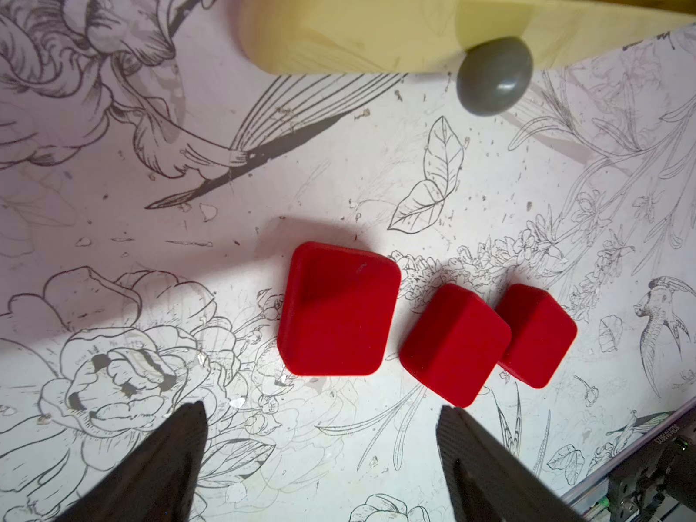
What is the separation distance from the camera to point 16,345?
0.105 m

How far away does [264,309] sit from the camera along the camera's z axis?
5.72 inches

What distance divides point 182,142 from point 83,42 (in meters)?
0.043

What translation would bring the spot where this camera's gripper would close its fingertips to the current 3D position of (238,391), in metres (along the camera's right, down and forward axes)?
(-0.049, 0.014, 0.052)

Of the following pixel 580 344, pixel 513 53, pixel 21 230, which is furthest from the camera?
pixel 580 344

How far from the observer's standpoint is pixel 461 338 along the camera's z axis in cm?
17.4

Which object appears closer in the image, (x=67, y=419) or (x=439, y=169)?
(x=67, y=419)

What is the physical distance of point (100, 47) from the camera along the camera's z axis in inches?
3.88

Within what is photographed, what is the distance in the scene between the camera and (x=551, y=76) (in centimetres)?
19.3

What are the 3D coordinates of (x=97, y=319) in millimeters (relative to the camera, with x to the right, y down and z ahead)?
(-105, 23, 115)

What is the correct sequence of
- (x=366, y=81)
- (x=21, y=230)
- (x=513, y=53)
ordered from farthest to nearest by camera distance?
(x=366, y=81)
(x=513, y=53)
(x=21, y=230)

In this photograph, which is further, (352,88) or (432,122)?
(432,122)

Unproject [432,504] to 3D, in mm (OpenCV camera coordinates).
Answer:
(63, 174, 232)

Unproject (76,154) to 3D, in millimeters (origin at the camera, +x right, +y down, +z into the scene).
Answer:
(-102, -38, 102)

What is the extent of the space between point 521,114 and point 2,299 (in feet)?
0.893

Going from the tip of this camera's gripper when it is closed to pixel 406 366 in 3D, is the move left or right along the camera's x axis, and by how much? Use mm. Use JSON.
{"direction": "right", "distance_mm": 42}

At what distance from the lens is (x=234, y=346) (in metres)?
0.142

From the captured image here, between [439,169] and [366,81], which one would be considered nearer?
[366,81]

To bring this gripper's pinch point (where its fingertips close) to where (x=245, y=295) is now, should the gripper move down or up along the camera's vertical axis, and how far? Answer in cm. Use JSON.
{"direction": "up", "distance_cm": 3.3}

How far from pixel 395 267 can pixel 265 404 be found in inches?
3.85

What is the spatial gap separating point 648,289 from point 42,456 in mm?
456

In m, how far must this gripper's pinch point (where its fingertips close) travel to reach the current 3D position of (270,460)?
0.096

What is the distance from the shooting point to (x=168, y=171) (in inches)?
4.54

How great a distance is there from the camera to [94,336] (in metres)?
0.116

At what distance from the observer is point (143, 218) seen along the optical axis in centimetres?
11.5

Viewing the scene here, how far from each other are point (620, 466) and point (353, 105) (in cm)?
46.1
